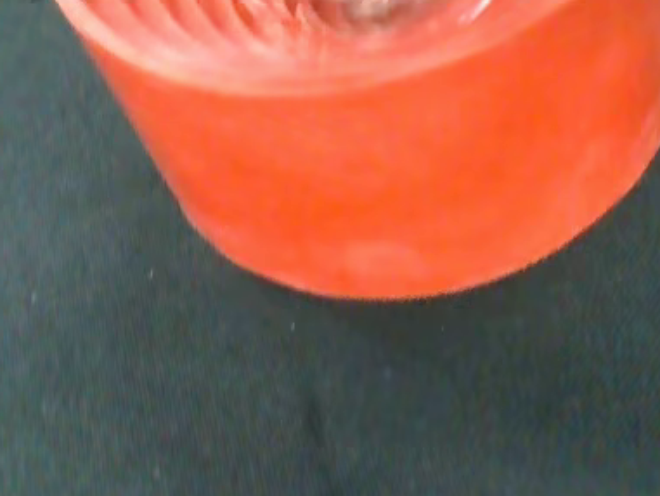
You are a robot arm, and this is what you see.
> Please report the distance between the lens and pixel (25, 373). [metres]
Roughly 0.175 m.
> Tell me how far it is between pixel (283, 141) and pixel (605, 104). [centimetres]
About 4.6 cm, straight-line.
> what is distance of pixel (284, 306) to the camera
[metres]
0.171 m or so.
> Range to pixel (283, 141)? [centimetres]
About 13.4 cm from the camera.
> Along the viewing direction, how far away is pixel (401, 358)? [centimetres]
16.2 cm, roughly.
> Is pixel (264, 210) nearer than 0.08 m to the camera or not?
no
